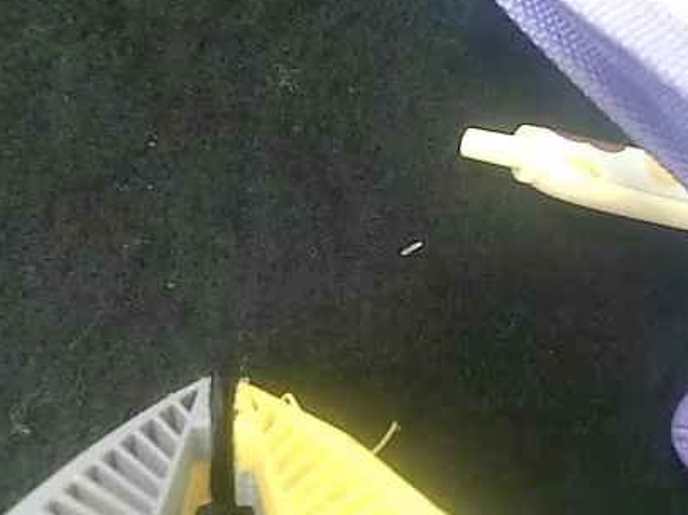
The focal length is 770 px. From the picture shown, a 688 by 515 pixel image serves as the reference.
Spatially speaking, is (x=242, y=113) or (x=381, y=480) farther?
(x=242, y=113)

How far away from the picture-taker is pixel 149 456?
0.107 m

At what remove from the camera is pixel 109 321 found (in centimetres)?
14.3

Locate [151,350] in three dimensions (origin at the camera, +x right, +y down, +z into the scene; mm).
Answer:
(-36, 18, 143)

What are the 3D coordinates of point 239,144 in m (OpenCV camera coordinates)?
(-0.021, -0.022, 0.151)

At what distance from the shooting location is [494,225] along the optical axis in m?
0.152

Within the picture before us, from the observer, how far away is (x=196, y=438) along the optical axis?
0.113 m

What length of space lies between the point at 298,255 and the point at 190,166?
0.028 metres

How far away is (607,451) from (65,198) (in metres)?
0.114

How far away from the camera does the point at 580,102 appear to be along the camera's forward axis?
0.158m

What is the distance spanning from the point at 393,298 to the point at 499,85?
48 millimetres

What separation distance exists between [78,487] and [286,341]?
54mm

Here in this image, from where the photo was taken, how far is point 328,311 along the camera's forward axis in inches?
5.80

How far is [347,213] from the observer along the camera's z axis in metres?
0.150

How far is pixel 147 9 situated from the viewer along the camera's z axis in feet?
0.502

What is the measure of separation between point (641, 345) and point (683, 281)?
1.5 centimetres

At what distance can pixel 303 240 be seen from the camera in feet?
0.488

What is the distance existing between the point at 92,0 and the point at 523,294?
0.103 m

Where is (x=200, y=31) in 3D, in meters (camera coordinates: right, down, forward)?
(-0.029, -0.045, 0.153)

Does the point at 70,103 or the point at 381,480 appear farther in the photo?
the point at 70,103
